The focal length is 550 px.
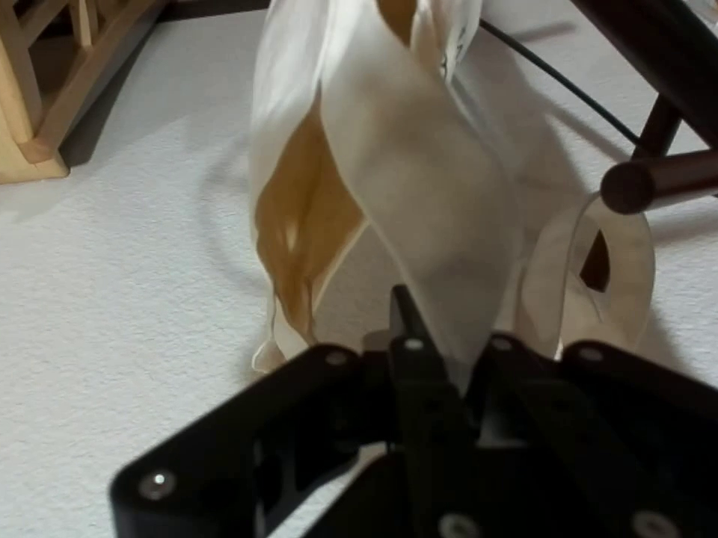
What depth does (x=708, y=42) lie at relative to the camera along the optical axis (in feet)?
1.072

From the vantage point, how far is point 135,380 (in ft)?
1.585

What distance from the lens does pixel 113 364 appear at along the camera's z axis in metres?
0.500

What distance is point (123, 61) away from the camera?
3.333 ft

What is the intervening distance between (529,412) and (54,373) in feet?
1.681

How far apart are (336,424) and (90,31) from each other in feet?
3.022

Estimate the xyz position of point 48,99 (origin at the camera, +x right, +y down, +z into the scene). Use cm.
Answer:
(-39.8, -21.7, 68.2)

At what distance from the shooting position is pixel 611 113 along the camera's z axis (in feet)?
2.432

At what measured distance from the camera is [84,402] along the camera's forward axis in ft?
1.541

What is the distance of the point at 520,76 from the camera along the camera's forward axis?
2.787 feet

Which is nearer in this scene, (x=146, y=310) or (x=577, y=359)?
(x=577, y=359)

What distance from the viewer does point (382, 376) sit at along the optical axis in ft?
0.399

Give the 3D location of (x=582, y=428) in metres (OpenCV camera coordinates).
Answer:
(0.037, 0.027, 0.093)

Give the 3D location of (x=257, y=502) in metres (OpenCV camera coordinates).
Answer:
(-0.017, 0.040, 0.093)

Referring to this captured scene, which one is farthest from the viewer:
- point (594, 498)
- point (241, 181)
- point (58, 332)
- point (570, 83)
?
point (570, 83)

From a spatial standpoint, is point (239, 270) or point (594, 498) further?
point (239, 270)

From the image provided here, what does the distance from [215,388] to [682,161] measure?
386 millimetres

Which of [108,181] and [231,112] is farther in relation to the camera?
[231,112]

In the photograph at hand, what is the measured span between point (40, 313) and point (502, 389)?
0.575m

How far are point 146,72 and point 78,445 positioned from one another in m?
0.803

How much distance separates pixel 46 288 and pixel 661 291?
62.2cm

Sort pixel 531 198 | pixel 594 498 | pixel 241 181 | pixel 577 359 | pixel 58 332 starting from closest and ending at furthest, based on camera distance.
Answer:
1. pixel 594 498
2. pixel 577 359
3. pixel 58 332
4. pixel 531 198
5. pixel 241 181

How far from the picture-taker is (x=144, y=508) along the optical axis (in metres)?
0.078
